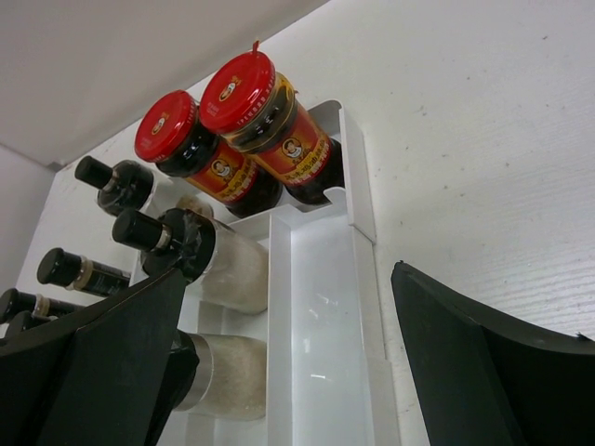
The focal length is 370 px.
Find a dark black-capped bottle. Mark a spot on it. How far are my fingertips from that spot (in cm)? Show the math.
Where the fingertips would meet: pixel (286, 273), depth ≈ 14.9 cm
Dark black-capped bottle: pixel (125, 185), depth ≈ 34.8 cm
Ahead = object depth − fingertip depth = 34.8 − 14.9 = 19.9 cm
Right of the fingertips ≈ -16.1 cm
Down from the fingertips ≈ -5.8 cm
Total distance = √(ahead² + right² + down²) = √(19.9² + (-16.1)² + (-5.8)²) = 26.2 cm
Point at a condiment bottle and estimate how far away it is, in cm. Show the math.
Location: (67, 269)
Edges: (80, 291), (87, 259)
Apparent size = √((87 − 80)² + (291 − 259)²) = 33 px
Physical size ≈ 3.6 cm
Depth = focal length × physical size / apparent size = 370 × 3.6 / 33 = 40.4 cm
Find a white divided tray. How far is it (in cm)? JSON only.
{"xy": [329, 376], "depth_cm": 27.5}
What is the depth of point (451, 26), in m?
0.35
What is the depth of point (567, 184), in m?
0.24
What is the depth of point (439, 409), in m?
0.10
